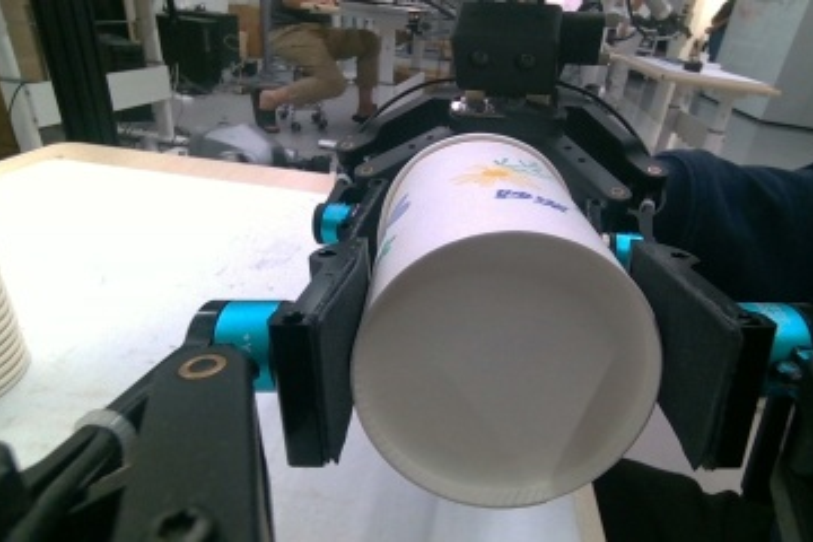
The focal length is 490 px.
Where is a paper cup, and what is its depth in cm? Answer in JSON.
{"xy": [504, 371], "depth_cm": 8.2}
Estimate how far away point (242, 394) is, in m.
0.06
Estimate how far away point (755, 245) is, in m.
0.28
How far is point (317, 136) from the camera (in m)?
2.91
